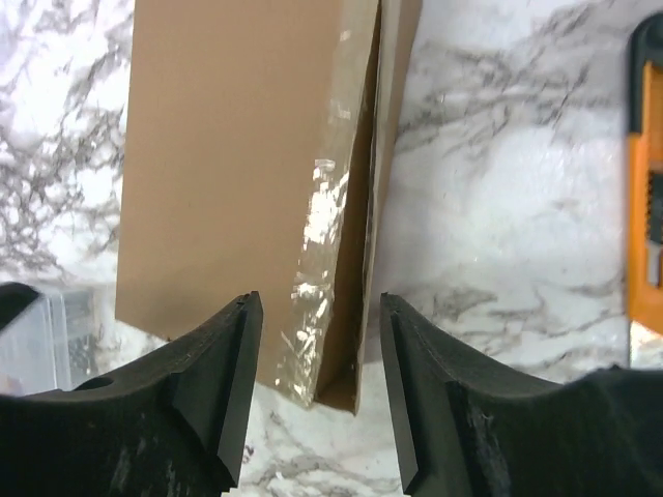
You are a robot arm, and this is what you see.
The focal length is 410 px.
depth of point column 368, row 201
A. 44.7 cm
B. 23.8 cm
B.
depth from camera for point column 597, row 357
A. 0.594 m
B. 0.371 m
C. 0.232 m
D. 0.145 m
C.
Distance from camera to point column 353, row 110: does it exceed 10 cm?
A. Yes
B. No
A.
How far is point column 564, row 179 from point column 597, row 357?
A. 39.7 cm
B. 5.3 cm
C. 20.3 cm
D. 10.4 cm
D.
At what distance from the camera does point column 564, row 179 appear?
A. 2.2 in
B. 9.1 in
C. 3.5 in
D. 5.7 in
B.
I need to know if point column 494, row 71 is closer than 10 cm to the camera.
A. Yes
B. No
B.
